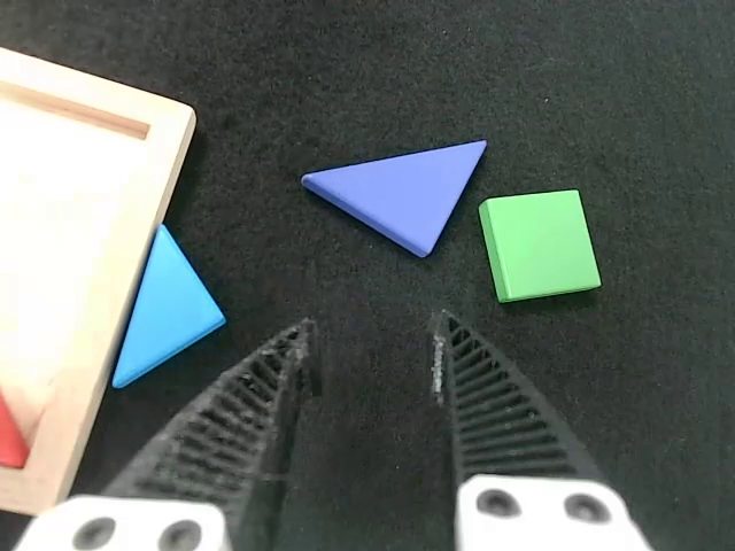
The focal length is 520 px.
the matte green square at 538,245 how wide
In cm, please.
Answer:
Around 3.6 centimeters, I'd say.
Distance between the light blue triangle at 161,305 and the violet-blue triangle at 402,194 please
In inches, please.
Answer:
Close to 3.2 inches.
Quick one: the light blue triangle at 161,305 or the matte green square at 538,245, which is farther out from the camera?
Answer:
The matte green square is further.
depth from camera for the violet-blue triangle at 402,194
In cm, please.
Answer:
Approximately 17.2 centimeters.
